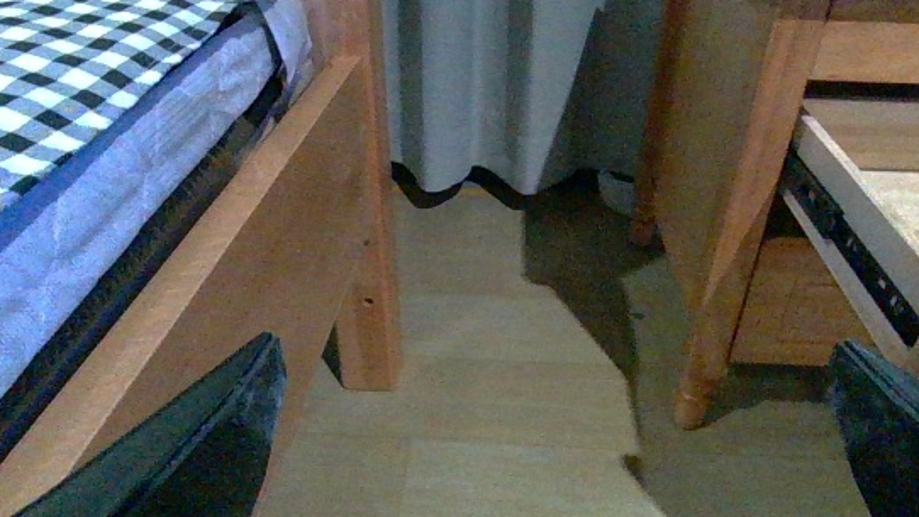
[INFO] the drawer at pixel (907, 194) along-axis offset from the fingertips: 30.0cm
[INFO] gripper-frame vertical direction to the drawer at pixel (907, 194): Down
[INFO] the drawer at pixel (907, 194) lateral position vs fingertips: Right by 25.7cm
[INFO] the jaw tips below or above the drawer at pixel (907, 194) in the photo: Below
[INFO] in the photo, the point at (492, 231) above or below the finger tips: Above
